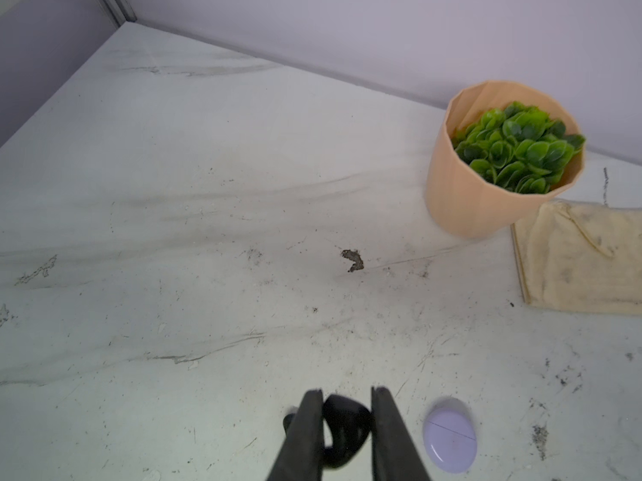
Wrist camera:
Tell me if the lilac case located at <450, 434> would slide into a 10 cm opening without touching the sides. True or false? True
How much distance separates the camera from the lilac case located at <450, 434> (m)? Somewhere near 0.270 m.
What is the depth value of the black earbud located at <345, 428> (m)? Roughly 0.094 m.
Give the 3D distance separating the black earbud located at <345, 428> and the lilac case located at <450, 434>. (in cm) Just about 23.2 cm.
